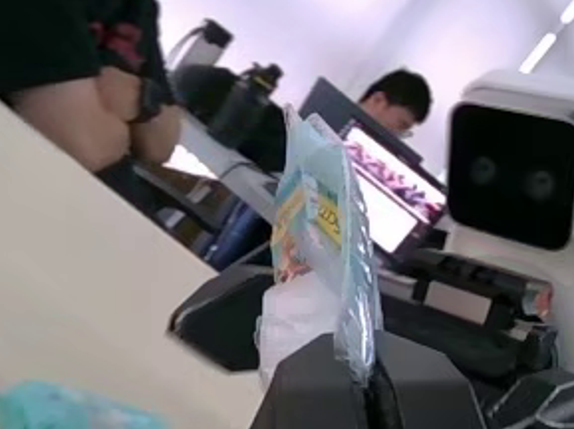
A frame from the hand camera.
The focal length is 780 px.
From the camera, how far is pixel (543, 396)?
I'd say 19.8 centimeters.
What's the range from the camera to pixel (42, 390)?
The depth is 32.9 centimeters.
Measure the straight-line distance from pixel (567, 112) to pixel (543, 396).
Close to 7.3 centimeters.
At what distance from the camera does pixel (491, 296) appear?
Pixel (491, 296) sits about 21.5 centimeters away.
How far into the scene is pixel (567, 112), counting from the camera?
20.3 centimeters from the camera.
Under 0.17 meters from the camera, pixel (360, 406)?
yep
